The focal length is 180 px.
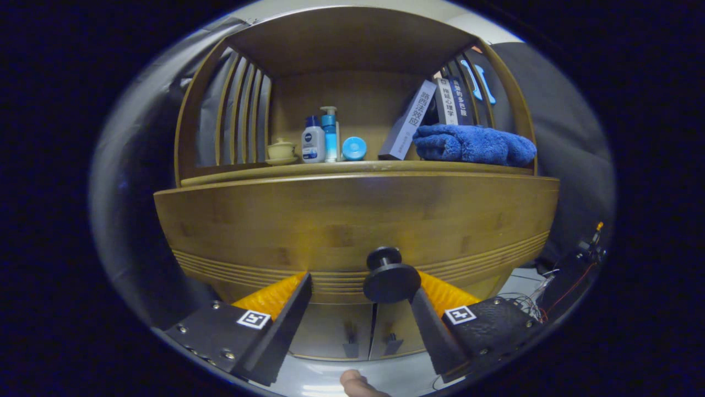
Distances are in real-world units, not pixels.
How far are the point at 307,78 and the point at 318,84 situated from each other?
5.0 centimetres

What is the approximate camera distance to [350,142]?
210 millimetres

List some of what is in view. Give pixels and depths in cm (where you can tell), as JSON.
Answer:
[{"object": "blue towel", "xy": [473, 145], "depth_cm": 16.6}, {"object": "drawer", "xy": [352, 231]}, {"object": "blue cap", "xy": [354, 148], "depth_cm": 21.2}, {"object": "small cup", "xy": [281, 150], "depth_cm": 39.0}]

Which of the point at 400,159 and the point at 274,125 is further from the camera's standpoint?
the point at 274,125

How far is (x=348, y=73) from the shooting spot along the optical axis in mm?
424

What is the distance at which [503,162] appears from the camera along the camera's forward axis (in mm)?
176

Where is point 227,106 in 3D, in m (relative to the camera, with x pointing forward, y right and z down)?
(0.233, -0.259, -0.227)

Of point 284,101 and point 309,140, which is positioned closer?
point 309,140

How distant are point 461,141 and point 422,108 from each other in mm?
217

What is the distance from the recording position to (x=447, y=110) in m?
0.316

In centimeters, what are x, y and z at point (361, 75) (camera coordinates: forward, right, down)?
(42.9, 1.4, -47.4)

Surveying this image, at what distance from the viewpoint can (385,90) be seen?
0.448 meters

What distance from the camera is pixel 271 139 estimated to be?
18.42 inches

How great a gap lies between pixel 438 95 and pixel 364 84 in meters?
0.250

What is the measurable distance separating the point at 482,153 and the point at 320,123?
1.212 ft

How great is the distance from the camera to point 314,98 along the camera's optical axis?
17.45 inches

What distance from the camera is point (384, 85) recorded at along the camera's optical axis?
1.456 ft

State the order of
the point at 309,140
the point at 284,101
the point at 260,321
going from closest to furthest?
the point at 260,321
the point at 309,140
the point at 284,101
